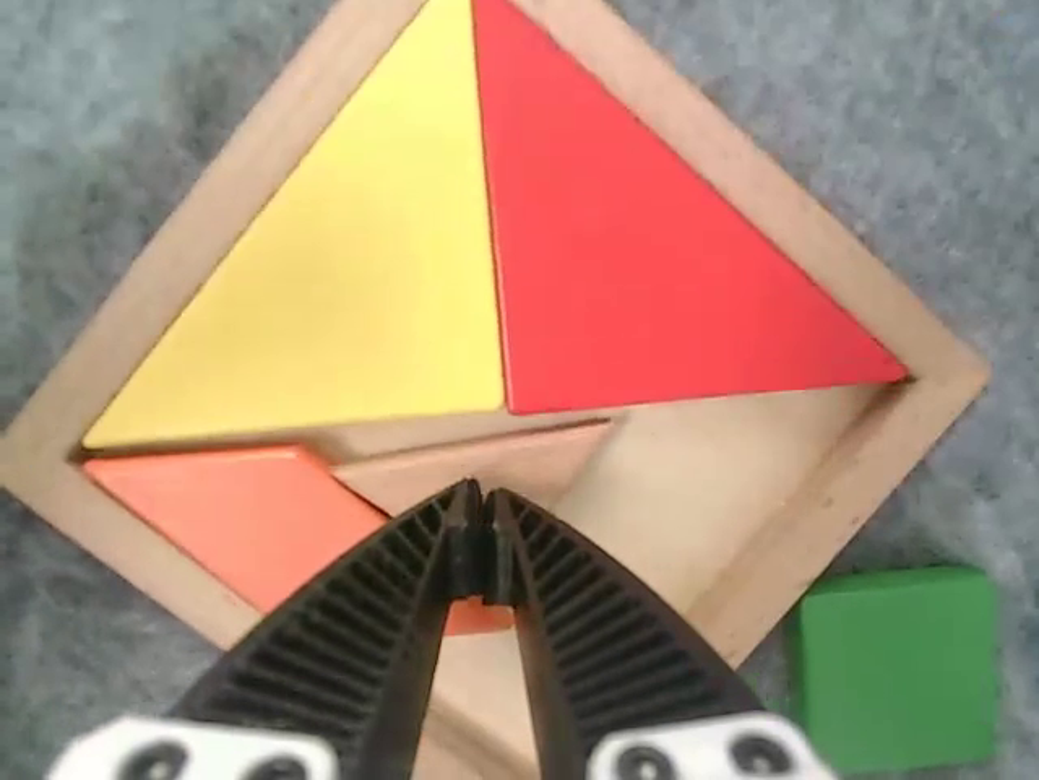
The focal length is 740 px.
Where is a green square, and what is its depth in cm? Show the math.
Position in the image: (896, 667)
Opposite edges: (793, 678), (995, 662)
Span in pixels = √((995 - 793)² + (678 - 662)²) = 203 px
Actual span ≈ 3.8 cm
Depth = focal length × actual span / span in pixels = 740 × 3.8 / 203 = 13.9 cm
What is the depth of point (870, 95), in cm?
13.2
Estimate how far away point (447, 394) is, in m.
0.13
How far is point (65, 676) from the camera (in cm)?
14.0
